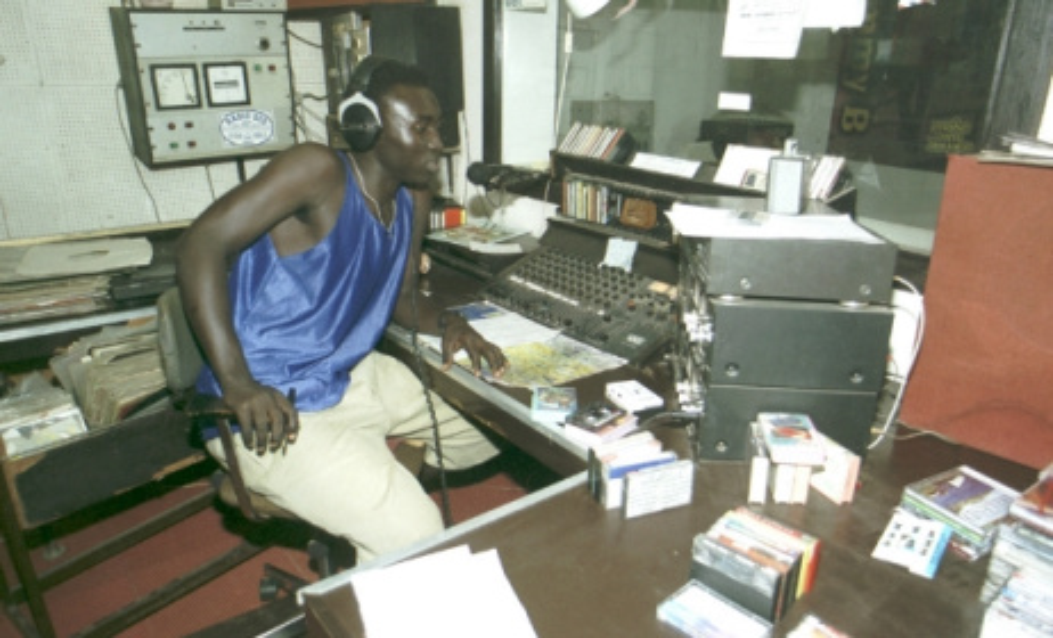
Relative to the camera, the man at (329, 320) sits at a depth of 1961 millimetres.
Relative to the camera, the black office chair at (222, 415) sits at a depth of 1775 millimetres.
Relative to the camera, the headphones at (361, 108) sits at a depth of 1880 millimetres.
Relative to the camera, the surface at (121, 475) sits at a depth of 2210 millimetres.
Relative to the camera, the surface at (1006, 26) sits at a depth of 1666 millimetres.
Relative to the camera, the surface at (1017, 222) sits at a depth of 1496 millimetres.
